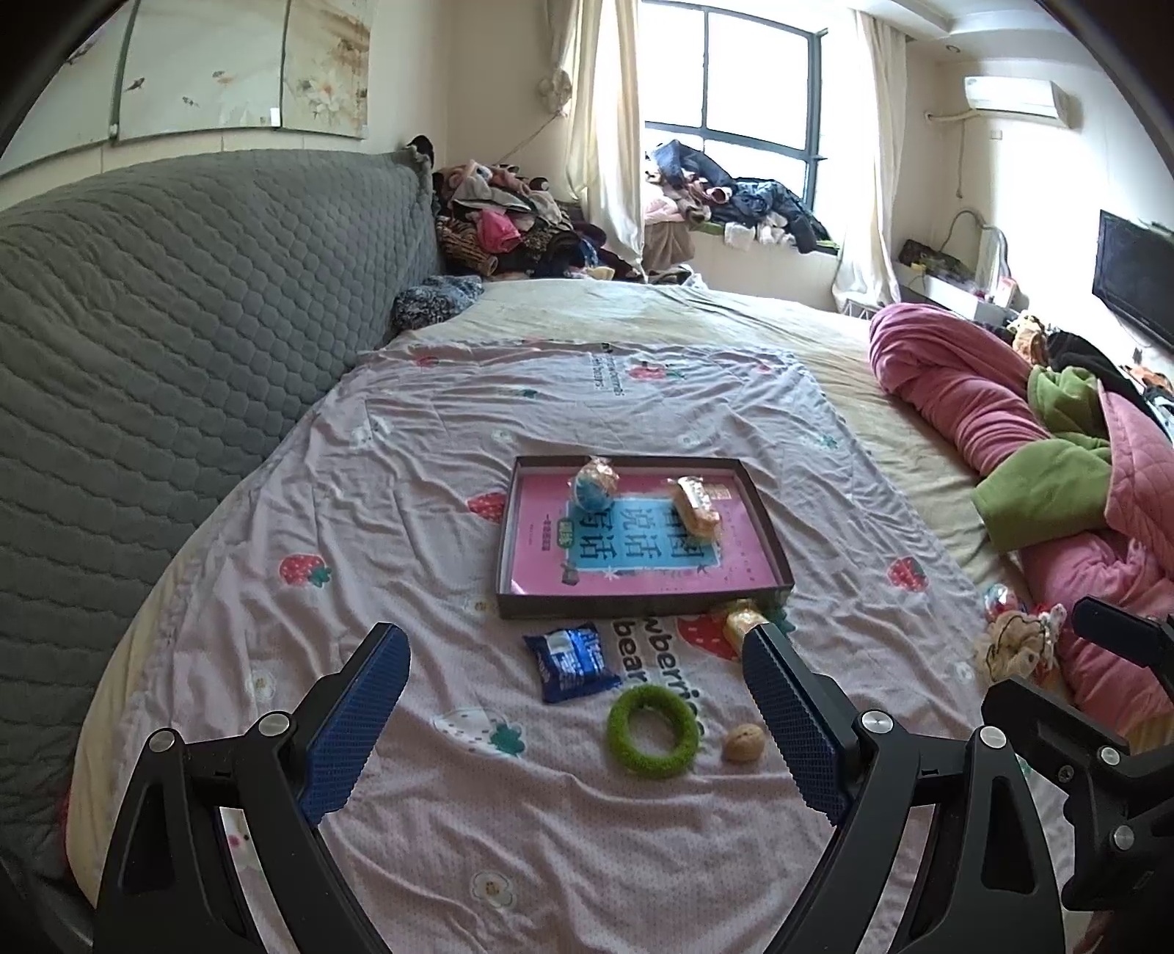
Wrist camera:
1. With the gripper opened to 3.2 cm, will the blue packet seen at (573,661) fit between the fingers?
no
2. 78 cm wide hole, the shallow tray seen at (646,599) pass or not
yes
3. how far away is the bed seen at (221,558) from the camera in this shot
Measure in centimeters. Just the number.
43
